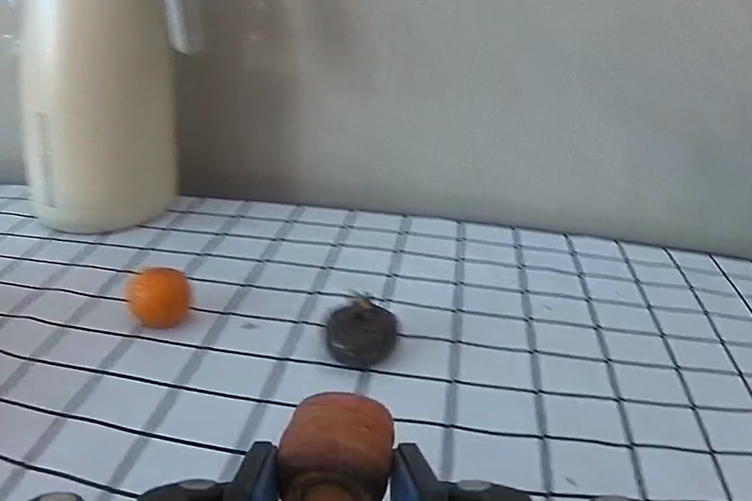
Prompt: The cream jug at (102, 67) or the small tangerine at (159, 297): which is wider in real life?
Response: The cream jug.

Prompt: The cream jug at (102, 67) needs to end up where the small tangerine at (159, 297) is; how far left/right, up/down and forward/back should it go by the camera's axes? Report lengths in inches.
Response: 3.0 in to the right, then 7.1 in down, then 3.1 in back.

